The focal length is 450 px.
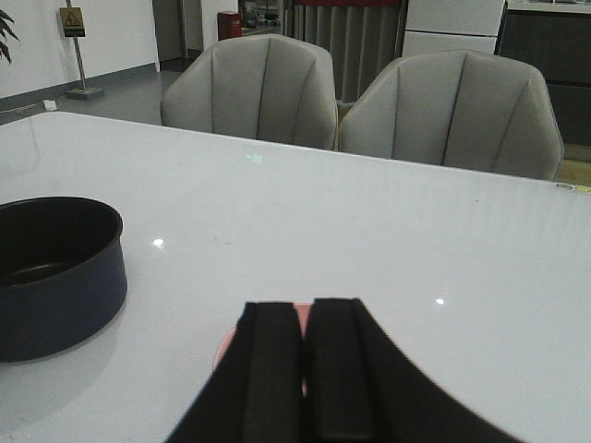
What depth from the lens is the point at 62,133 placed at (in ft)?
3.156

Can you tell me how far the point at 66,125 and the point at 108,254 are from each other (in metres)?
0.726

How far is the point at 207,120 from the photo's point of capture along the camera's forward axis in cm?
124.0

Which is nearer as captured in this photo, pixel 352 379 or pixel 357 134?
pixel 352 379

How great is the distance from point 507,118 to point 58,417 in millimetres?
992

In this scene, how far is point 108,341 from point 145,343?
0.034m

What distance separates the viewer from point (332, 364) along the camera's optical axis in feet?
0.293

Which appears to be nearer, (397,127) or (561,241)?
(561,241)

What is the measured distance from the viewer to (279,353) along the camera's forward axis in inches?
3.54

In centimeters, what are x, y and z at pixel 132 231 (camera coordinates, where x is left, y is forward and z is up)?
(22.3, 60.8, -2.6)

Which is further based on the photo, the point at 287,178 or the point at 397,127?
the point at 397,127

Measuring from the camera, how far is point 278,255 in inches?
22.26

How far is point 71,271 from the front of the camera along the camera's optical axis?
0.375 meters

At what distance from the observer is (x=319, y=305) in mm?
111

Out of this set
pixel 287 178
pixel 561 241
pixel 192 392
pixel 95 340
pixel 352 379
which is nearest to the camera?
pixel 352 379

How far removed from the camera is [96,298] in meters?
0.411

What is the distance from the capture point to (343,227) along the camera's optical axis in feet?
2.080

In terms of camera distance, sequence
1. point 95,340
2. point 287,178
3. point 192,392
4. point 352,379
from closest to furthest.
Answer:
point 352,379, point 192,392, point 95,340, point 287,178

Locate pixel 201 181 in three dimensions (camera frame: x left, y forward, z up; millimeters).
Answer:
(164, 761, 51)

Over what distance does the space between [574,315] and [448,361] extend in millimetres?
169

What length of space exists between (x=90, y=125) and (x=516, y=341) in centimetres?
94.4

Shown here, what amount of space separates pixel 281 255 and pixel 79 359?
0.248 meters

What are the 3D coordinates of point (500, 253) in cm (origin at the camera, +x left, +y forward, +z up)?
(-25.9, 58.5, -5.3)
